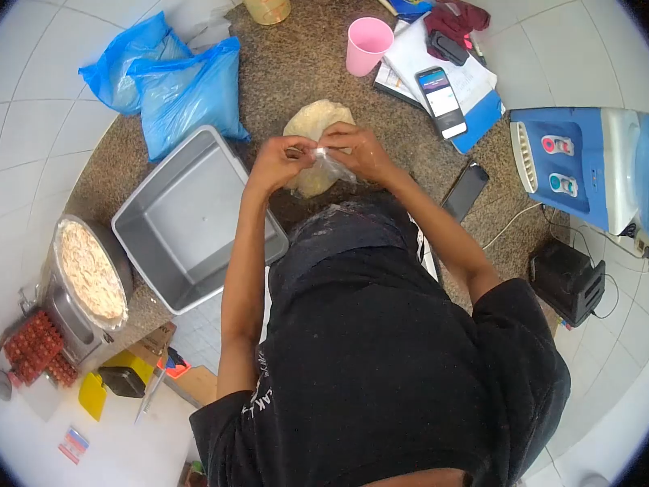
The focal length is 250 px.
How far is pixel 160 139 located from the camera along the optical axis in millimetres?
447

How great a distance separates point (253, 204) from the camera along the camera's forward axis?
0.390 meters

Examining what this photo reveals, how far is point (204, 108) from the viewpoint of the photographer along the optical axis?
0.431 m

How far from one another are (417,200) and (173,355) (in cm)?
245.2

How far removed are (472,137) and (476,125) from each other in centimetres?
3.7

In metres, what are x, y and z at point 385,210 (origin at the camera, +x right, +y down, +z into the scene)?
(0.113, -0.061, 0.454)

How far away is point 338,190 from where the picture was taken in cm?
57.2

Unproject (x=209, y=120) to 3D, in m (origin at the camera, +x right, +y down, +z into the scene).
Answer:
(-0.243, -0.259, 0.443)

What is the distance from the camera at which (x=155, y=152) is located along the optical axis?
18.69 inches

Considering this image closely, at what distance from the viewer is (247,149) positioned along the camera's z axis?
519 millimetres

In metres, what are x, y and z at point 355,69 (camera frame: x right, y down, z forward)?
(0.074, -0.389, 0.461)

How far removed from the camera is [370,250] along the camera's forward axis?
35.8cm

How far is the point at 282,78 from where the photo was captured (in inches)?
18.44

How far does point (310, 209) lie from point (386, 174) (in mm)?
237

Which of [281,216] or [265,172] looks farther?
[281,216]

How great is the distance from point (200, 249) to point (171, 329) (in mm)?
1718

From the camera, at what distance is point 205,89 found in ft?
1.352

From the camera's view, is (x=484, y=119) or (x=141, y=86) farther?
(x=484, y=119)

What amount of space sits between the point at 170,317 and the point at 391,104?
36.37 inches

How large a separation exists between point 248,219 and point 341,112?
0.285 metres

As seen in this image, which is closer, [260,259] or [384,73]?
[260,259]
